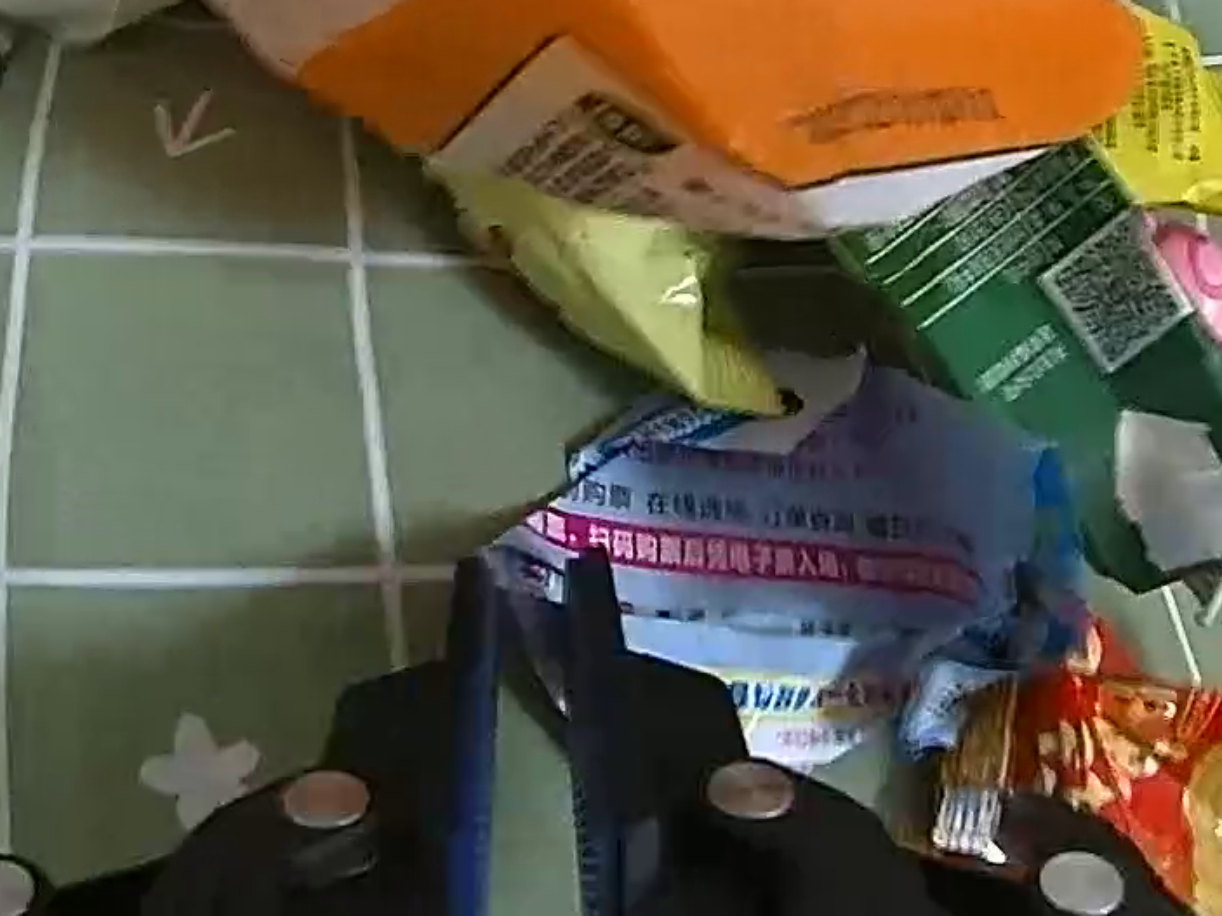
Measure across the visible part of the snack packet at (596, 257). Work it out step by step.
True size: about 4.8 cm
Opposite edges: (455, 177), (749, 344)
Size in the image = sqrt((749 - 455)^2 + (344 - 177)^2) = 338 px
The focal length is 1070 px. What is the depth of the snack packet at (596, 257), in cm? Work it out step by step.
Distance = focal length * true size / size in the image = 1070 * 4.8 / 338 = 15.2 cm
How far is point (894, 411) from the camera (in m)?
0.140
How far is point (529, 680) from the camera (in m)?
0.128
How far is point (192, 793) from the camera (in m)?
0.108
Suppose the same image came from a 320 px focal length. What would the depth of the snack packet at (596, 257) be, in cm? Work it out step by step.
Distance = focal length * true size / size in the image = 320 * 4.8 / 338 = 4.5 cm
